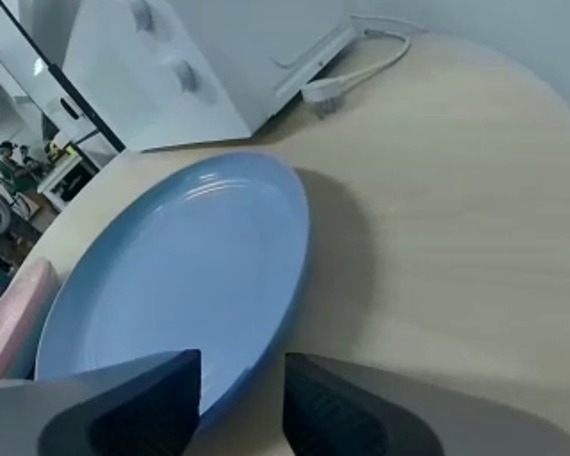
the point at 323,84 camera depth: 24.9 cm
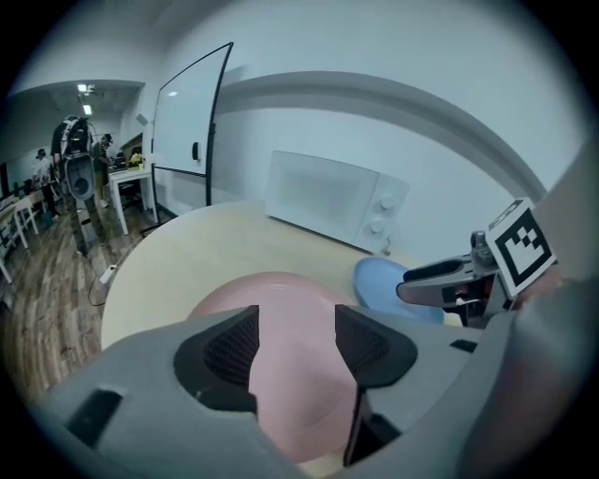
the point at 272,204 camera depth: 51.6 cm
